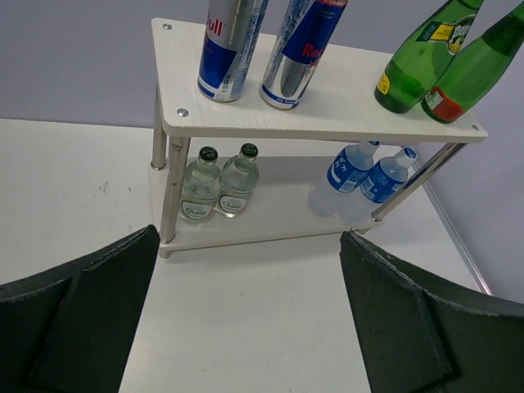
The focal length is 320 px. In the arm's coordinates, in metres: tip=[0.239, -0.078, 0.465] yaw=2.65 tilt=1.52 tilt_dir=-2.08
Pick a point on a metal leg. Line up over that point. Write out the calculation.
Metal leg: at (178, 143)
Spot straight below the gripper: (169, 373)
Offset right in the picture ≈ -0.047 m, after correcting for the viewing angle (in raw pixels, the point is right of the landing spot)
Offset up in the picture ≈ 0.186 m
Picture right, in the arm's axes = (cos(yaw), sin(yaw)) = (cos(2.65), sin(2.65)) = (-0.882, 0.472)
Picture up, in the arm's axes = (-sin(yaw), cos(yaw)) = (-0.472, -0.882)
Move = offset right × picture right + offset up × picture up = -0.047 × (-0.882, 0.472) + 0.186 × (-0.472, -0.882) = (-0.046, -0.186) m
Goal = tip + move = (0.239, -0.078) + (-0.046, -0.186) = (0.193, -0.264) m
Length of the move = √((-0.046)² + (-0.186)²) = 0.192 m
Lined up before moving (within 0.02 m)? 0.192 ≥ 0.02, so no
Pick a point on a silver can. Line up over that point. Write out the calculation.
Silver can: at (233, 20)
Spot straight below the gripper: (169, 373)
Offset right in the picture ≈ -0.019 m, after correcting for the viewing angle (in raw pixels, the point is right of the landing spot)
Offset up in the picture ≈ 0.224 m
Picture right, in the arm's axes = (cos(yaw), sin(yaw)) = (cos(2.65), sin(2.65)) = (-0.882, 0.472)
Picture up, in the arm's axes = (-sin(yaw), cos(yaw)) = (-0.472, -0.882)
Move = offset right × picture right + offset up × picture up = -0.019 × (-0.882, 0.472) + 0.224 × (-0.472, -0.882) = (-0.089, -0.207) m
Goal = tip + move = (0.239, -0.078) + (-0.089, -0.207) = (0.150, -0.285) m
Length of the move = √((-0.089)² + (-0.207)²) = 0.225 m
Lined up before moving (within 0.02 m)? 0.225 ≥ 0.02, so no
